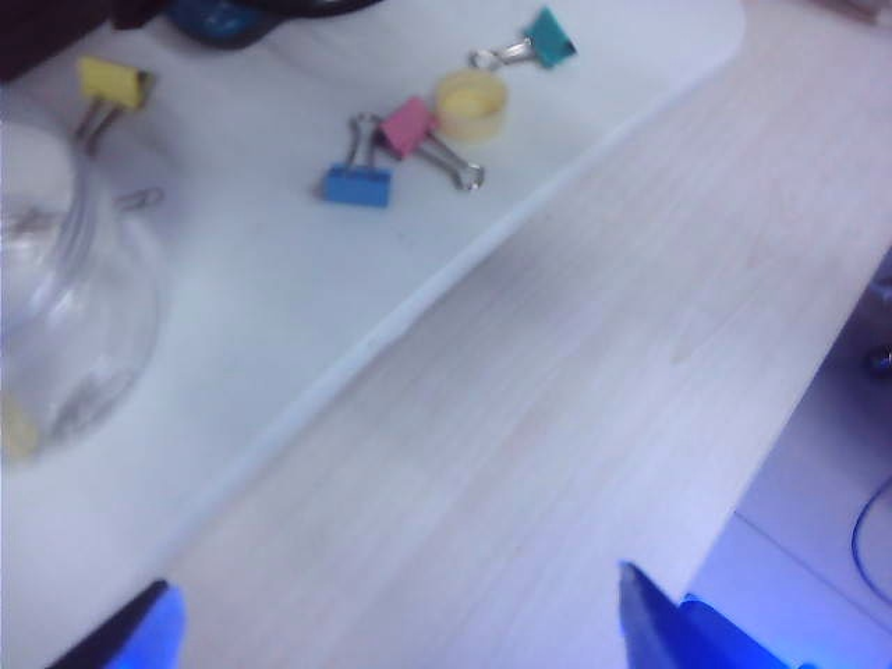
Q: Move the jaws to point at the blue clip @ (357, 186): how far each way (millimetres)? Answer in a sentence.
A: For a straight-on approach to the blue clip @ (357, 186), shift the end effector 33 millimeters to the left and 9 millimeters up.
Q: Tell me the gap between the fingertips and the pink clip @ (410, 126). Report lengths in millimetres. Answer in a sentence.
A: The straight-line distance between the gripper tips and the pink clip @ (410, 126) is 219 millimeters.
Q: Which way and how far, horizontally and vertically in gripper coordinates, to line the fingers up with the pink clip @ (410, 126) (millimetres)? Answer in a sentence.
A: The sideways and vertical offset from the gripper's axis to the pink clip @ (410, 126) is 13 millimeters to the left and 26 millimeters up.
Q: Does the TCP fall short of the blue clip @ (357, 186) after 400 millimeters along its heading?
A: no
